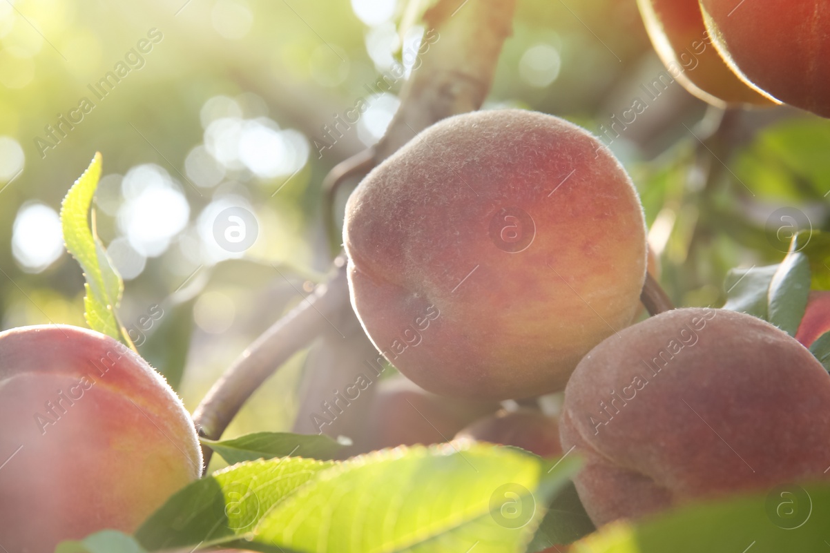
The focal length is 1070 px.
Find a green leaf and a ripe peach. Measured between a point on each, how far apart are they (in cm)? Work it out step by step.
Green leaf: pixel (423, 522), depth ≈ 19.7 cm
Ripe peach: pixel (495, 253), depth ≈ 27.2 cm
Offset in the image plane ≈ 6.2 cm
Depth offset = 27.2 - 19.7 = 7.5 cm
Distance = sqrt(offset in the image plane^2 + depth offset^2) = sqrt(6.2^2 + 7.5^2) = 9.7 cm
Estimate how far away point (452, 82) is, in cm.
36.1
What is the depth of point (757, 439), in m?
0.230
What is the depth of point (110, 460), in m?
0.254
